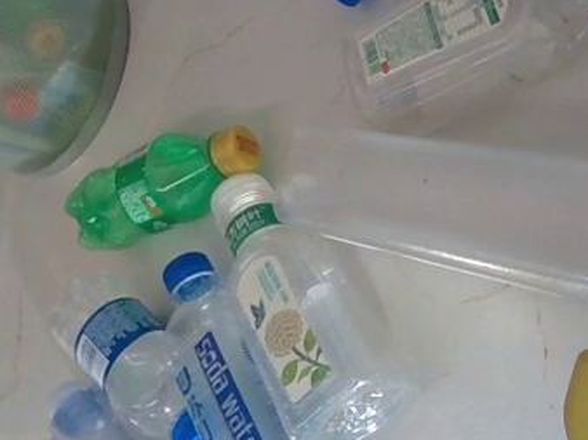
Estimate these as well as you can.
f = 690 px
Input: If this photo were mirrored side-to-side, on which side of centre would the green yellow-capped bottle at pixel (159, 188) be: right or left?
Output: right
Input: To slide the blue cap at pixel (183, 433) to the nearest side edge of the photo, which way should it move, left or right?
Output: left
